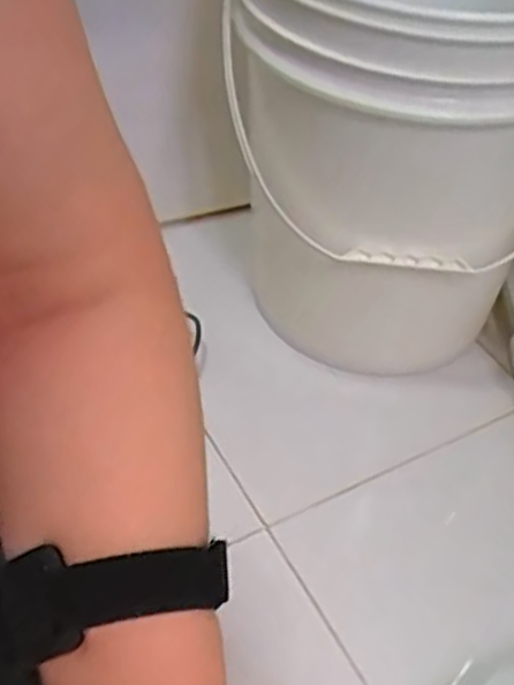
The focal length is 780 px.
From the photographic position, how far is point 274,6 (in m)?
0.556

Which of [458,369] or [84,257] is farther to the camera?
[458,369]

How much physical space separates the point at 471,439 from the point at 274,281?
0.766 feet

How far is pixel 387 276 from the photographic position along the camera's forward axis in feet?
2.078

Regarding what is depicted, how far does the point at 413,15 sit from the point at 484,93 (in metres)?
0.073

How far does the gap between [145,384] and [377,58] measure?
0.346 metres

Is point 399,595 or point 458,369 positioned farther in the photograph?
point 458,369

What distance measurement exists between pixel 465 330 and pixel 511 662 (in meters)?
0.327

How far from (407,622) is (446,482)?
0.121 metres

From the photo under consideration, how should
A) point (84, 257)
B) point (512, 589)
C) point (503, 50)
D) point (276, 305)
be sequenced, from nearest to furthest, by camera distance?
point (84, 257) → point (503, 50) → point (512, 589) → point (276, 305)

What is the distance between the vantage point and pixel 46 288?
0.265 m

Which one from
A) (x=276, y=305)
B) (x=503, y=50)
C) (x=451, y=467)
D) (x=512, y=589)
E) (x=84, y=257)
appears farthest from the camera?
(x=276, y=305)

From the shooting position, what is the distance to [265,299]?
78.9cm

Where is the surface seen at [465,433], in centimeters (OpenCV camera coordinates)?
(19.2, 8.3, 71.1)

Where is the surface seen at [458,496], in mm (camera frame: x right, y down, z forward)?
(172, 131, 659)

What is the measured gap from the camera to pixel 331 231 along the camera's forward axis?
62.6 centimetres

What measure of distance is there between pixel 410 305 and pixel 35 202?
0.454 meters

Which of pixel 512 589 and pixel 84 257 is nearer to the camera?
pixel 84 257

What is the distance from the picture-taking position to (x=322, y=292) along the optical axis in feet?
2.192

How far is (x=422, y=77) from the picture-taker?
1.723 feet

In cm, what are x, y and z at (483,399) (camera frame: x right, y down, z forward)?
(22.0, 5.5, 75.1)

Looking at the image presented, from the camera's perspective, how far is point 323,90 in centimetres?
55.5

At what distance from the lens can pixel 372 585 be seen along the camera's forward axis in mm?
647
